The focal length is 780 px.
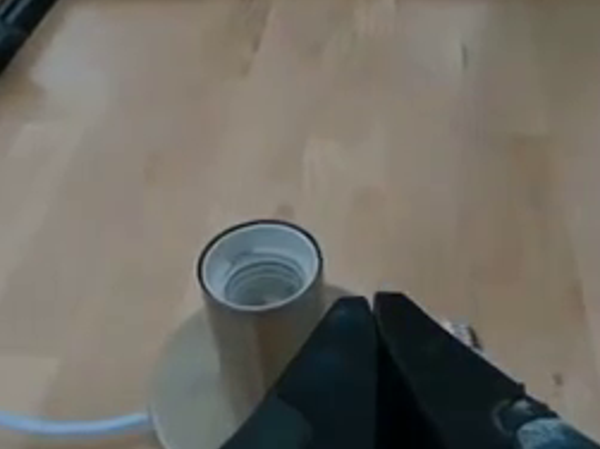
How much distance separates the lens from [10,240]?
0.383 m

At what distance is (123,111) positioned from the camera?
461 mm

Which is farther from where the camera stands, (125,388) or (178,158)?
(178,158)

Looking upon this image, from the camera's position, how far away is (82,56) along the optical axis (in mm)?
514

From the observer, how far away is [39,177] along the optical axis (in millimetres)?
419

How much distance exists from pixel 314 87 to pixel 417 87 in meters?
0.061

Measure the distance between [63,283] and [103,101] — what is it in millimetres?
151

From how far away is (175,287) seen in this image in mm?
350

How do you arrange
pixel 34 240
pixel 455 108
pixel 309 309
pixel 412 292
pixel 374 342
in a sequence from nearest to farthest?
pixel 374 342
pixel 309 309
pixel 412 292
pixel 34 240
pixel 455 108

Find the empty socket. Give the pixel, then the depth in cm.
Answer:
(256, 278), 24.4 cm

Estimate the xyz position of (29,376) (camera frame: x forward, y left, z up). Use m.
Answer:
(0.320, 0.111, -0.062)

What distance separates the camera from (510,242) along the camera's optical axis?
35.6 cm

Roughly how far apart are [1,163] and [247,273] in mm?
245

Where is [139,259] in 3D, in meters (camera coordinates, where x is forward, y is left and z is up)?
(0.367, 0.076, -0.016)

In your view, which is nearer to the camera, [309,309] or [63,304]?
[309,309]

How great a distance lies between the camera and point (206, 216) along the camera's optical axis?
38.5 centimetres

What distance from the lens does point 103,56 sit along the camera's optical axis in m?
0.511

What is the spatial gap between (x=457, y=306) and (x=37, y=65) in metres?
0.331
